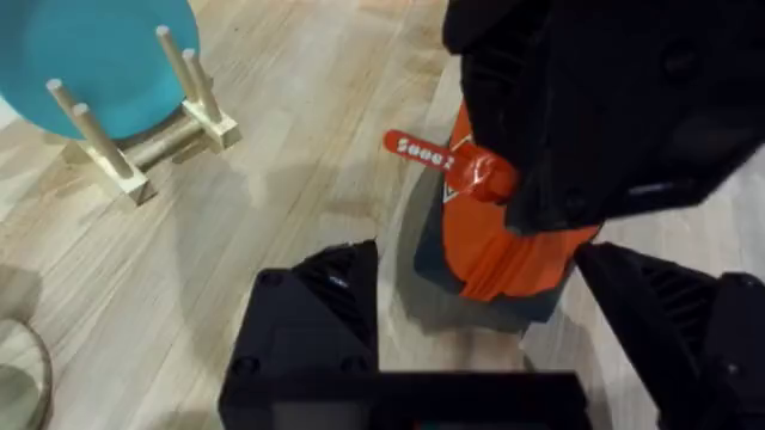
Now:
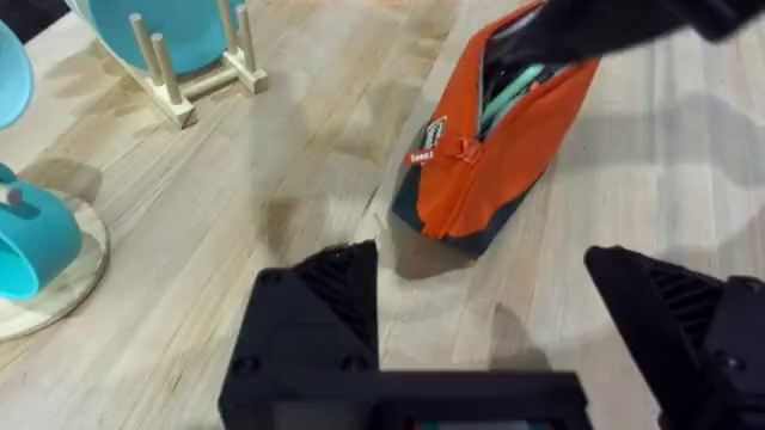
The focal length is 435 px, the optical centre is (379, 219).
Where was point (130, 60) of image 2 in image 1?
[61, 132]
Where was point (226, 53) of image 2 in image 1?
[186, 102]
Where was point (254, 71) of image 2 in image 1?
[219, 121]
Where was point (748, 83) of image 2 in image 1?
out of view
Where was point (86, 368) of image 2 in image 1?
out of view
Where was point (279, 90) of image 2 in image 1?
[254, 138]
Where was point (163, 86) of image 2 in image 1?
[105, 159]
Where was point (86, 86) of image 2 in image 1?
[23, 163]
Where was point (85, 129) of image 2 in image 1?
[21, 220]
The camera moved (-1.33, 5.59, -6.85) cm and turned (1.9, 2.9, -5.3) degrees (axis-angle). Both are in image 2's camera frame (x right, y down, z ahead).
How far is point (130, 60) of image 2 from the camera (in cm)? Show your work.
Same point in image 1: (61, 132)
Lens distortion: small
With the camera's turn undone = (61, 132) rotated by (-1.9, -2.9, 5.3) degrees = (38, 113)
Shift in x = 38 - 130 = -92 px
Pixels from centre = 38 - 379 = -341 px
Depth = (focal length × move right - pixels from centre × move ahead) / shift = (435 × (-1.33) - (-341) × (-6.85)) / (-92) = (-578.55 - 2335.85) / (-92) = -2914.4 / (-92) = 31.7 cm
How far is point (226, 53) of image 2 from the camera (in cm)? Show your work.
Same point in image 1: (186, 102)
Lens distortion: small
With the camera's turn undone = (186, 102) rotated by (-1.9, -2.9, 5.3) degrees = (172, 96)
Shift in x = 172 - 226 = -54 px
Pixels from centre = 172 - 379 = -207 px
Depth = (focal length × move right - pixels from centre × move ahead) / shift = (435 × (-1.33) - (-207) × (-6.85)) / (-54) = (-578.55 - 1417.95) / (-54) = -1996.5 / (-54) = 37.0 cm
